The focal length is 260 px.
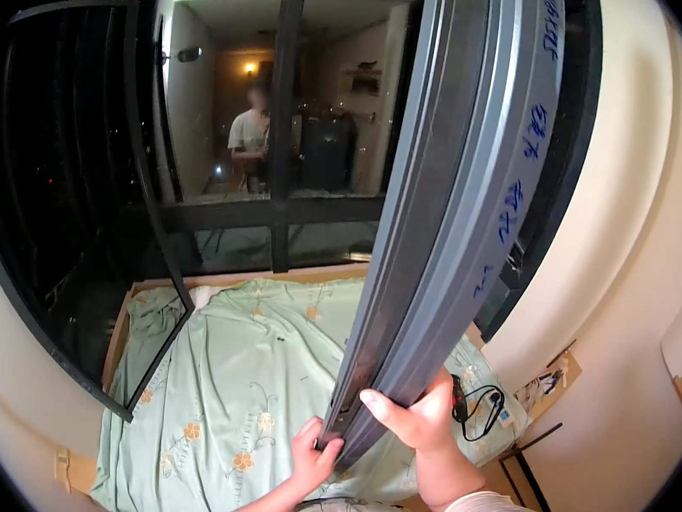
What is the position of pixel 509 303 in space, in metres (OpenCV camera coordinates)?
(0.615, 0.176, 0.808)

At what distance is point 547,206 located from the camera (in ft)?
2.03

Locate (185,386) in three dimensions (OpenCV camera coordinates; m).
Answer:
(-0.515, 0.439, 0.687)

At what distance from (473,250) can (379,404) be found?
153 mm

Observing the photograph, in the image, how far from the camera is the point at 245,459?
0.55m

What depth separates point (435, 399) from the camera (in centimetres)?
20.7

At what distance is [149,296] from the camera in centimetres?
91.5

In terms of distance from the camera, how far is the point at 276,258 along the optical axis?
3.575 ft

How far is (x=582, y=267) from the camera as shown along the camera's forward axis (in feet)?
1.71

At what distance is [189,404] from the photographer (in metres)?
0.64

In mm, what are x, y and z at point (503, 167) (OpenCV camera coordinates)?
(77, -41, 101)

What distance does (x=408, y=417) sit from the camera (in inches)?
7.64

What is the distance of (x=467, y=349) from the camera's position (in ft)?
3.07
